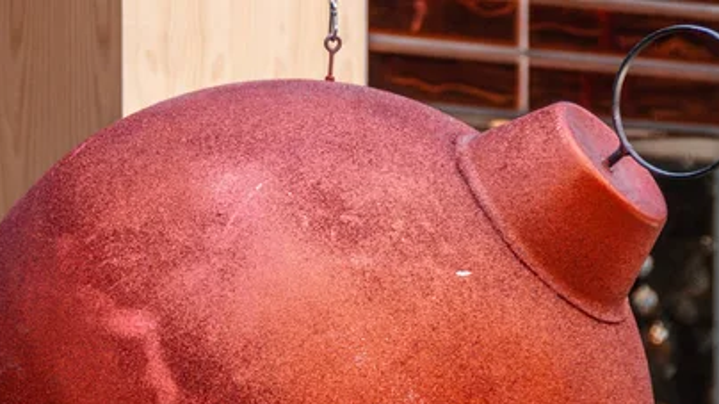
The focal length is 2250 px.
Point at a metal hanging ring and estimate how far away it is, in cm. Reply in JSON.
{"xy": [620, 86], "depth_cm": 155.6}
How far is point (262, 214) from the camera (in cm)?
153.0
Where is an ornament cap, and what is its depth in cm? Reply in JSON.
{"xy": [566, 203], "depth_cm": 159.1}
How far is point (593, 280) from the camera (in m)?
1.599
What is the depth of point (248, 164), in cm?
156.1
